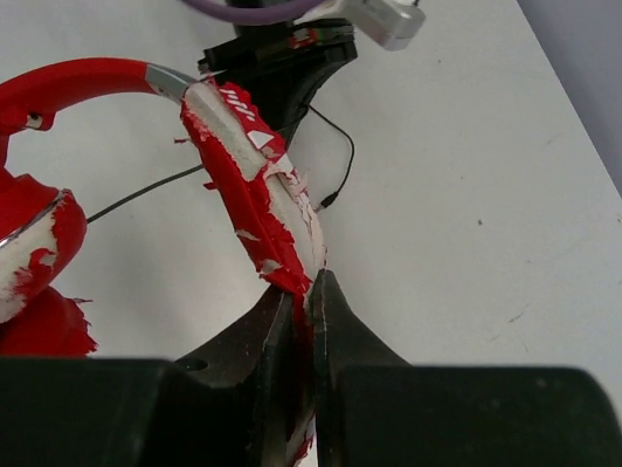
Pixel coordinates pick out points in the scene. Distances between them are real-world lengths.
1. Distance of pixel (242, 344) relative to pixel (150, 81)? Round it.
9 centimetres.
2. Distance of pixel (192, 208) relative to pixel (403, 177)? Round it.
23 centimetres.
3. Distance of pixel (304, 273) relative to pixel (37, 141)? Round it.
40 centimetres.
4. Relative to the camera, is pixel (403, 177) farther off than pixel (150, 81)?
Yes.
5. Given 10 centimetres, is pixel (242, 344) nearer the camera than that?
Yes.
6. what is distance of pixel (102, 83) to the camera
Round it.
14 centimetres.
